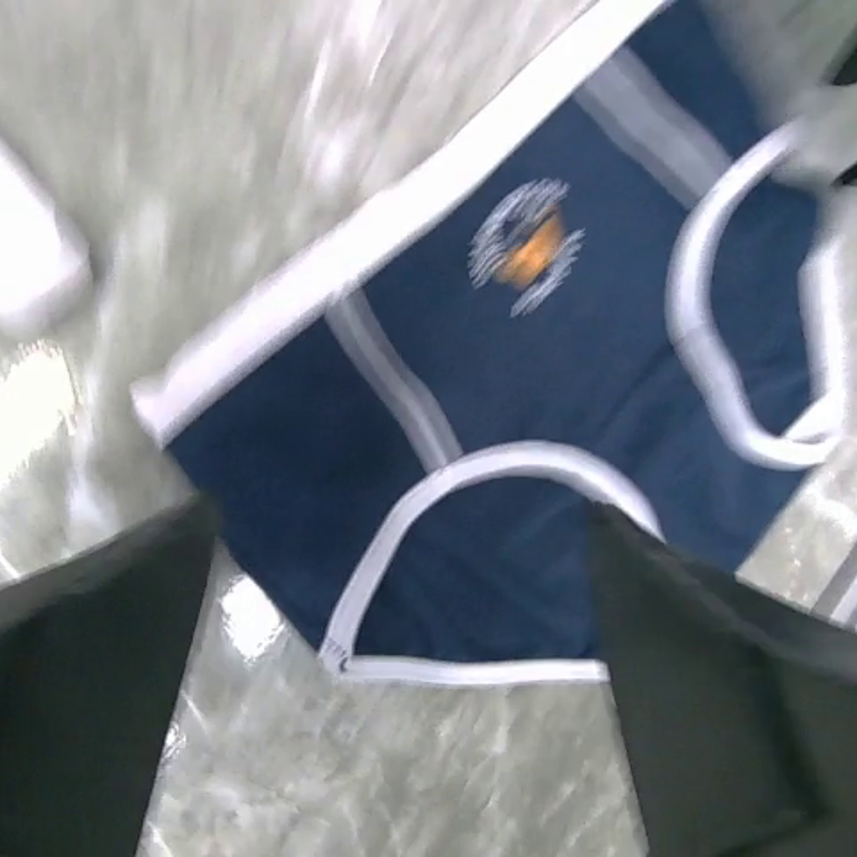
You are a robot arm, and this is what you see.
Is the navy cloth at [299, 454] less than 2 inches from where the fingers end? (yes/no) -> No.
